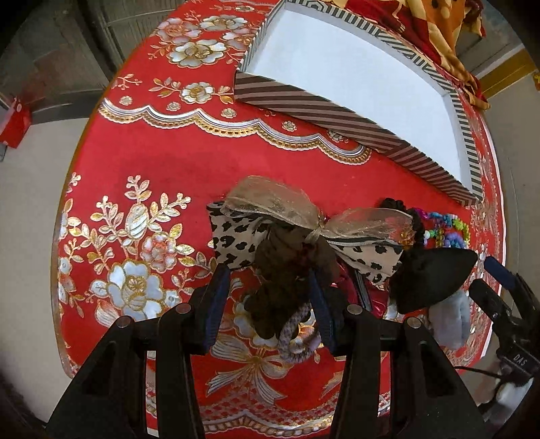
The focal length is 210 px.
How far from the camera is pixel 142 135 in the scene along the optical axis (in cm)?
13.9

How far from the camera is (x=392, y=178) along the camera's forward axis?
176 mm

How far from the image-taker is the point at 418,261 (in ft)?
0.45

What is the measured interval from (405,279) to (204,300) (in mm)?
152

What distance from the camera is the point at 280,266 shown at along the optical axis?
5.06 inches

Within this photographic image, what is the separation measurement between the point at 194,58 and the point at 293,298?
0.24 meters

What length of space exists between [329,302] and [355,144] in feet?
0.48

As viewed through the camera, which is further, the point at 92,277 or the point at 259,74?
the point at 259,74

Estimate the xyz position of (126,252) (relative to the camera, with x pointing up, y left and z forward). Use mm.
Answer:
(-23, 106, 130)

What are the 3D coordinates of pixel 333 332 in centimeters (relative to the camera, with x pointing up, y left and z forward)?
(-4.3, -2.6, 7.0)

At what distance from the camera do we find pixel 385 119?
183 mm

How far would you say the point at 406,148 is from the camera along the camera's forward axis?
0.477 feet

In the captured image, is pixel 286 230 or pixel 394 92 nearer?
pixel 286 230

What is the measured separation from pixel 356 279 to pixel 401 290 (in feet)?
0.17

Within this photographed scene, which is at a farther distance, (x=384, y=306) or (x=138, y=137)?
(x=384, y=306)

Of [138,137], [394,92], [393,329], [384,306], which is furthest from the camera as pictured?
[394,92]

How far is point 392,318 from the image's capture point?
16.0 cm

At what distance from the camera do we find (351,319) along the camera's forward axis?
0.235ft

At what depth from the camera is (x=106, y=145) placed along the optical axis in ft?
0.42

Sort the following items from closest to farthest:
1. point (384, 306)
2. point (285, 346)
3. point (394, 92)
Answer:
point (285, 346) < point (384, 306) < point (394, 92)

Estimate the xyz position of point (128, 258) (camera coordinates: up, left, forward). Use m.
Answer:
(-0.028, 0.104, 0.129)

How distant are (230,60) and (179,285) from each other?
0.21 metres

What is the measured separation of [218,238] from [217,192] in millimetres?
33
